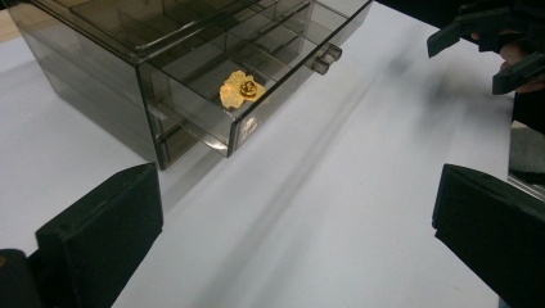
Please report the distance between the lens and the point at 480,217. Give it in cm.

7.1 centimeters.

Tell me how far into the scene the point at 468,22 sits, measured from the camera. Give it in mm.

306 millimeters.

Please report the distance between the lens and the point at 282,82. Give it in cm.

16.5 centimeters.

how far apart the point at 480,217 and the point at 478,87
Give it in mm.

415 millimeters.

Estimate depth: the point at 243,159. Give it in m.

0.247 meters.

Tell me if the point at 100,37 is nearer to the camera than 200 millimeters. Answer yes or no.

Yes.

